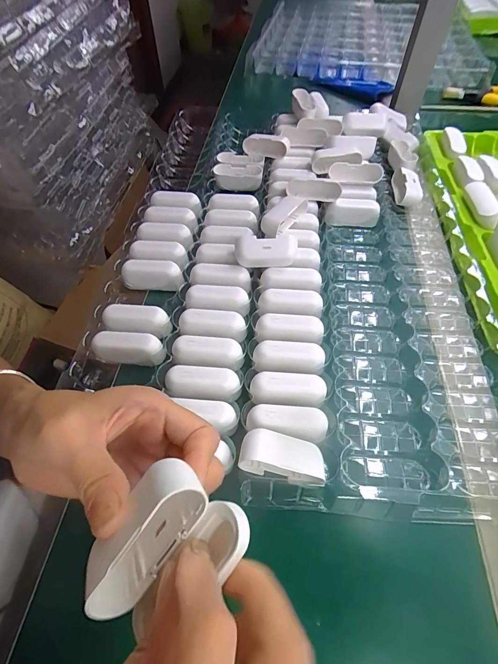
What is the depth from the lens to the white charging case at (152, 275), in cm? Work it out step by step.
Edges: (121, 275), (183, 277)
Actual size across the line of sight ≈ 6.7 cm
Apparent size = √((183 - 121)² + (277 - 275)²) = 62 px
Focal length ≈ 340 px
Depth = focal length · actual size / apparent size = 340 · 6.7 / 62 = 36.7 cm
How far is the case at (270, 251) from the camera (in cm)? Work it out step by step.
Edges: (234, 252), (297, 249)
Actual size across the line of sight ≈ 6.5 cm
Apparent size = √((297 - 234)² + (252 - 249)²) = 63 px
Depth = focal length · actual size / apparent size = 340 · 6.5 / 63 = 35.1 cm
